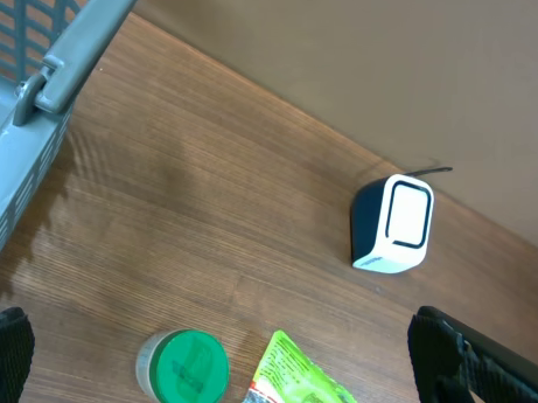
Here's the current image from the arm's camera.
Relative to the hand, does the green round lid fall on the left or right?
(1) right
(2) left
2

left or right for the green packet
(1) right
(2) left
1

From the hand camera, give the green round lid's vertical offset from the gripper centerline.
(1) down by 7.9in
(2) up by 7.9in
1

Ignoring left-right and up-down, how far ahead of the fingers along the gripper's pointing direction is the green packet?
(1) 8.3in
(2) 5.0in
1

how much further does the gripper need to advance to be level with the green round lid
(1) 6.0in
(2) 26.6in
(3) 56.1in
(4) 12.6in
1

